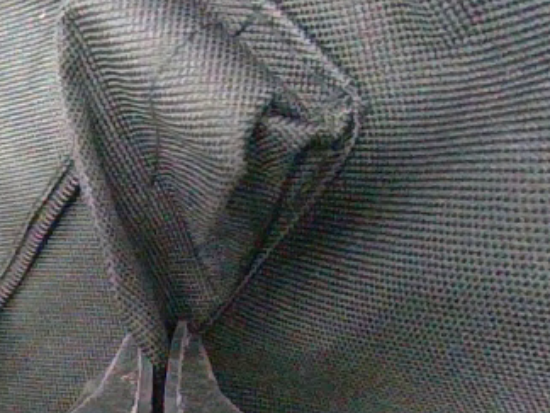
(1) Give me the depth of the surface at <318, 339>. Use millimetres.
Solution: 130 mm.
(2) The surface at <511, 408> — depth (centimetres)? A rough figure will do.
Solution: 12 cm.
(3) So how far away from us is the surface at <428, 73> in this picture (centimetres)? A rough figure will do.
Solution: 12 cm.
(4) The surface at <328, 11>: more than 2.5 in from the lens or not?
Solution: Yes.
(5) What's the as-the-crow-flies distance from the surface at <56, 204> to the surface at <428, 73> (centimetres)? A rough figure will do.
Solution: 8 cm.
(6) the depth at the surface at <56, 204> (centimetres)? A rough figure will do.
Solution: 14 cm.
